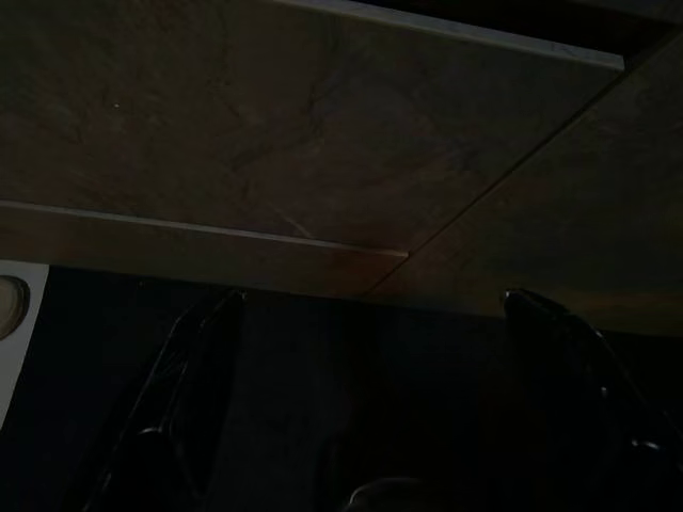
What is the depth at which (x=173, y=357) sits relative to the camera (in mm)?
77

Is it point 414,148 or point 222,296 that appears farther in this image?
point 414,148

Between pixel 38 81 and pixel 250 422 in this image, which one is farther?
pixel 250 422

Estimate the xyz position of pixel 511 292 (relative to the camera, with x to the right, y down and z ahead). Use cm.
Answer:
(4.1, 1.1, 10.7)

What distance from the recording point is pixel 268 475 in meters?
0.659

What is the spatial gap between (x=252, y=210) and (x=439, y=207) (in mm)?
139

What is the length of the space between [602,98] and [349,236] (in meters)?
0.221

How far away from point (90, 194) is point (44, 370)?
0.478 metres

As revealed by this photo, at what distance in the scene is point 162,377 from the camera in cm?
7.3

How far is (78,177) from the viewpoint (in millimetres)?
300

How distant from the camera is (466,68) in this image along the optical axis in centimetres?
16.8

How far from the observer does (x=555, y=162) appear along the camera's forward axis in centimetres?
22.6

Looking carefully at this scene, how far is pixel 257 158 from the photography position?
0.818 feet

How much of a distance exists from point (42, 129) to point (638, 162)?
1.049 feet

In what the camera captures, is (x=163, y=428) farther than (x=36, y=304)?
No

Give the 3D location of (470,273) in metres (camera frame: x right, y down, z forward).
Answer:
(0.134, 0.025, 0.459)

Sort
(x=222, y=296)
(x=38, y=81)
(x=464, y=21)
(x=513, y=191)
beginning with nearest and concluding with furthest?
1. (x=222, y=296)
2. (x=464, y=21)
3. (x=38, y=81)
4. (x=513, y=191)

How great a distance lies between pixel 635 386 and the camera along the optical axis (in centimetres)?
7.1

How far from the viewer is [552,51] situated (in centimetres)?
15.9

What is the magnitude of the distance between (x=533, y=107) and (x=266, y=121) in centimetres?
12.2

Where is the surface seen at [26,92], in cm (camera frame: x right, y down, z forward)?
(-15.2, -7.5, 20.8)

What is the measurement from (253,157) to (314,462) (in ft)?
1.867

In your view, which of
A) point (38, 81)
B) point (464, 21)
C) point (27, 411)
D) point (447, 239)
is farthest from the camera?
point (27, 411)
